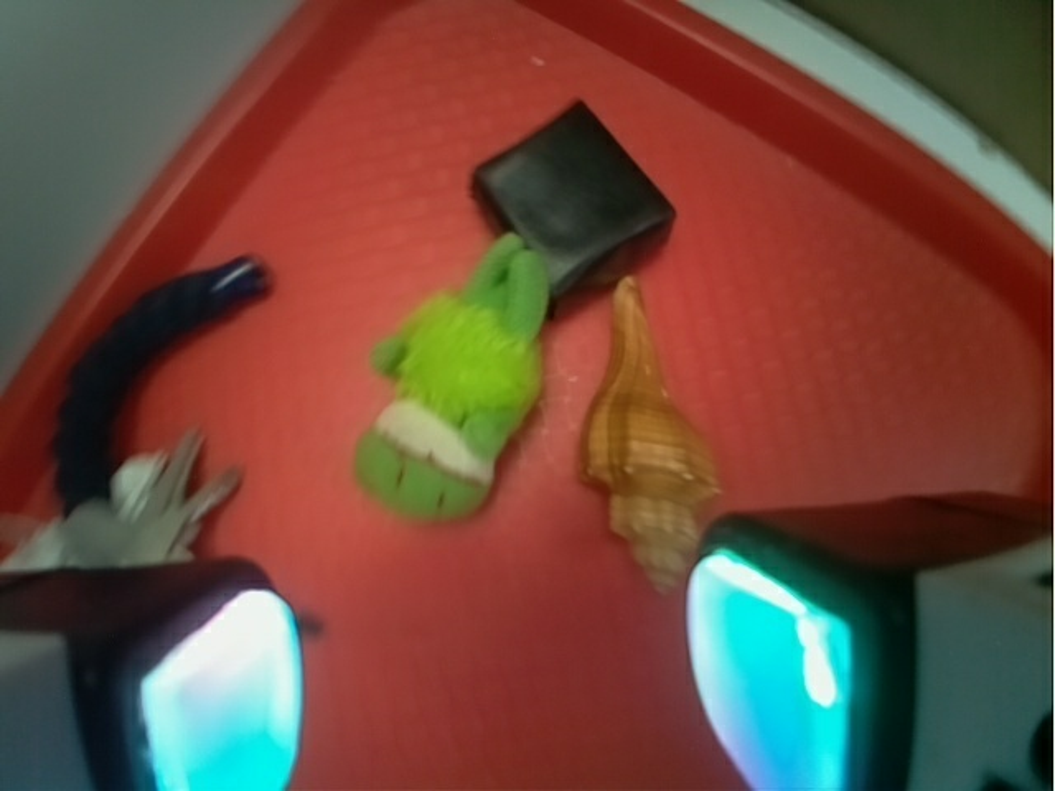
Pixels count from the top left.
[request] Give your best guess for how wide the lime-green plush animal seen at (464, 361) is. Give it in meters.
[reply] 0.041 meters
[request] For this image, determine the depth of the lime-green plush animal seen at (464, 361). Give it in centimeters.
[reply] 13.5 centimeters
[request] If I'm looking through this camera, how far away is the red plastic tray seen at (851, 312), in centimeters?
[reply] 16.3 centimeters
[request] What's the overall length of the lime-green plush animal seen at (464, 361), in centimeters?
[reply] 7.6 centimeters
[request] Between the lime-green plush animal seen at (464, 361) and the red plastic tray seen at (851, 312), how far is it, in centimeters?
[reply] 12.3 centimeters
